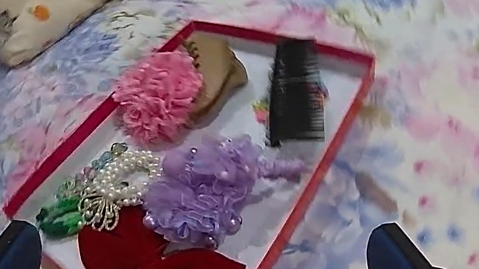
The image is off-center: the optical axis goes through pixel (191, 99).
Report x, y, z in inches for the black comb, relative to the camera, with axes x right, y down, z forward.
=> (3.2, -0.4, 13.1)
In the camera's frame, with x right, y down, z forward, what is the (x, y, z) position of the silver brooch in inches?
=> (-3.1, 3.0, 11.6)
